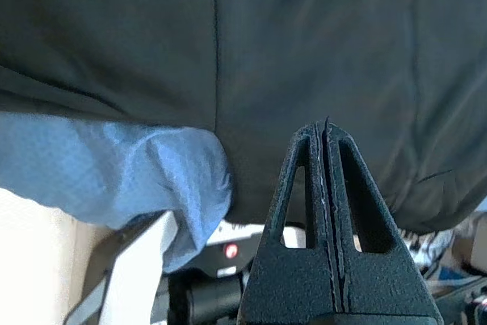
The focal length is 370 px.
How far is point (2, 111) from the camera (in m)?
0.277
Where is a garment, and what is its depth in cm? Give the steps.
Location: (112, 171)
Edges: (6, 112), (221, 218)
Span in the image = sqrt((221 - 6)^2 + (218 - 112)^2) = 240 px
Physical span: about 19.6 cm
Distance = focal length * physical span / span in the image = 370 * 19.6 / 240 = 30.2 cm
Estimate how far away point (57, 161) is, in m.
0.281
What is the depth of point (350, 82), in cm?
39.5
